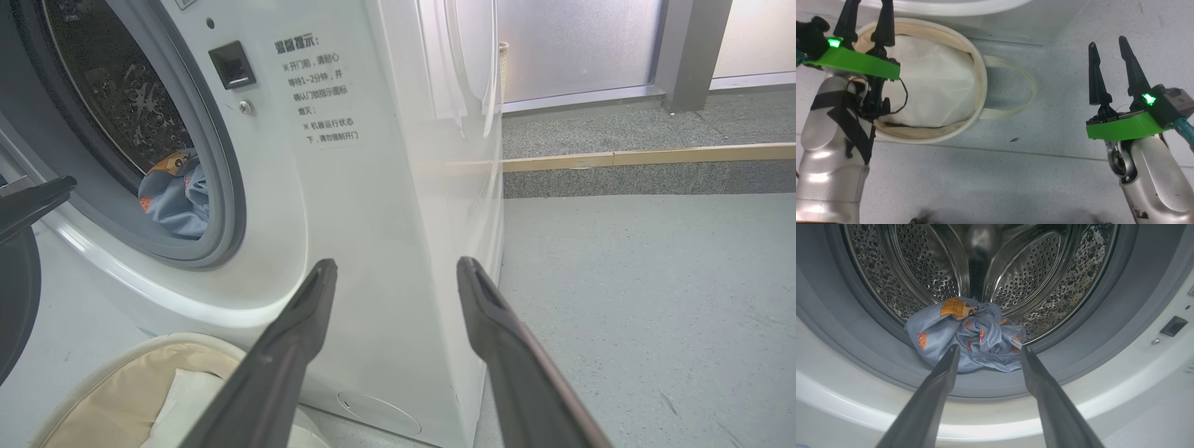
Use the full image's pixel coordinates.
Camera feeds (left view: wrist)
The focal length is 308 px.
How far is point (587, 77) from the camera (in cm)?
84.8
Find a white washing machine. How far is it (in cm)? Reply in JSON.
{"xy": [373, 205], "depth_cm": 16.5}
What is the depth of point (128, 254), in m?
0.373
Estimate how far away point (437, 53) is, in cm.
17.5
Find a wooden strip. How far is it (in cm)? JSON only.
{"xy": [653, 155], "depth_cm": 63.3}
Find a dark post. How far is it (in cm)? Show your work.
Location: (690, 56)
Edge pixels: (659, 44), (716, 60)
Size in pixels = sqrt((716 - 659)^2 + (60 - 44)^2) = 59 px
True size ≈ 12.9 cm
Distance from the camera = focal length * true size / size in pixels = 308 * 12.9 / 59 = 67.3 cm
